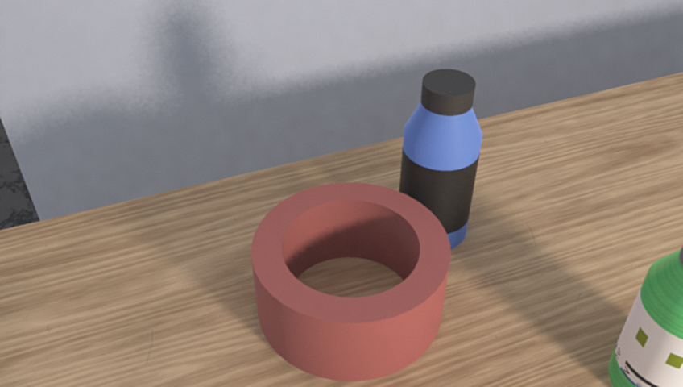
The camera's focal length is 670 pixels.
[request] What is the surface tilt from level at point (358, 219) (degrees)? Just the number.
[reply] 90
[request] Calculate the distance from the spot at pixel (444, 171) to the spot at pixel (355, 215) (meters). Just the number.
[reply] 0.060
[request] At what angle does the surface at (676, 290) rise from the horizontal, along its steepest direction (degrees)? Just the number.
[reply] 61
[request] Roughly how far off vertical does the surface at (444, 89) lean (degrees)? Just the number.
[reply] 90
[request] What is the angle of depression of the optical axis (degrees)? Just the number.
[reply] 40
